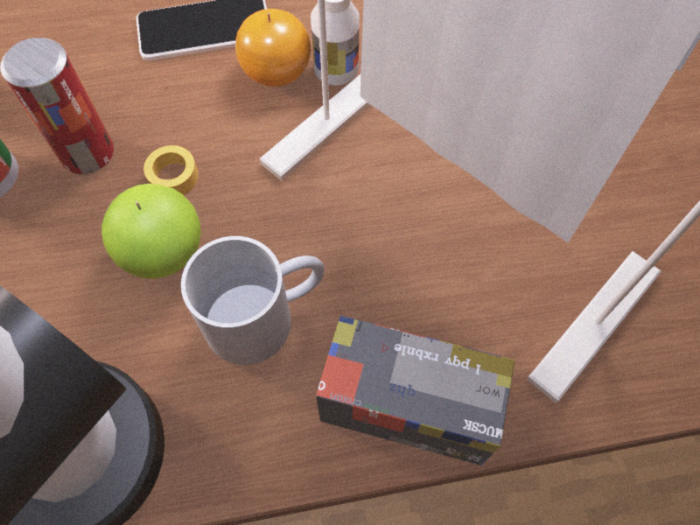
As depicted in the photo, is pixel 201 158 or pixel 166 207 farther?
pixel 201 158

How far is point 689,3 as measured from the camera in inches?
12.50

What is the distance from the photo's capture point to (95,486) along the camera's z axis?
0.494 m

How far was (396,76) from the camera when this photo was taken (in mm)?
520

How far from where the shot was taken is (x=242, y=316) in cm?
58.7

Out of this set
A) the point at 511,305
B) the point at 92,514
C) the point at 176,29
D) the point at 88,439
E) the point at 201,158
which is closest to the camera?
the point at 88,439

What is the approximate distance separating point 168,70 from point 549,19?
1.514ft

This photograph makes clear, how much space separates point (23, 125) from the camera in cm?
68.5

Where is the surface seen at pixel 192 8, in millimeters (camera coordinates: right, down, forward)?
(-175, -284, 747)

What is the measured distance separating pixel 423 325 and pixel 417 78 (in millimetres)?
212

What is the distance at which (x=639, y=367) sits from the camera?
57.1 centimetres

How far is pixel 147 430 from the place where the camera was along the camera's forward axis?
0.512 metres

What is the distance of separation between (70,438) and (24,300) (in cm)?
24.6

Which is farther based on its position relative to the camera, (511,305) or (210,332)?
(511,305)

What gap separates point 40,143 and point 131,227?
0.679 ft

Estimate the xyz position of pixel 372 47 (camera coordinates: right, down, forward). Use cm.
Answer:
(1.7, -16.5, 51.5)

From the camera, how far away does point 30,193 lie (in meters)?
0.648
